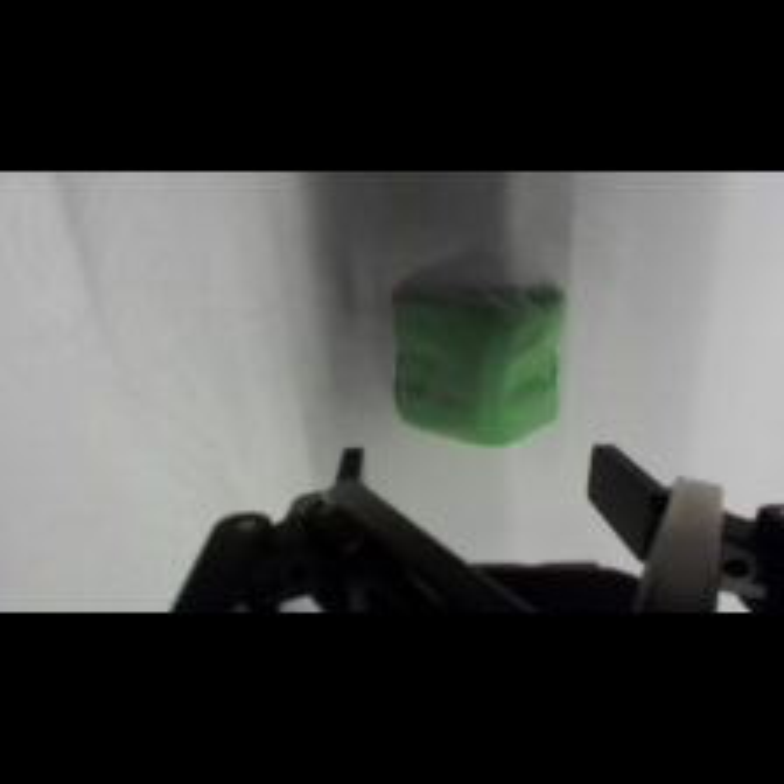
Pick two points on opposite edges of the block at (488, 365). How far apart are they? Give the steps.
Actual size ~ 9.3 cm
Endpoints: (398, 368), (559, 364)
Apparent size = sqrt((559 - 398)**2 + (368 - 364)**2) = 161 px
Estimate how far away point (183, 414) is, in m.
0.255
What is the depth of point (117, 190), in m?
0.217
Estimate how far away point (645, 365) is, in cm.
26.0
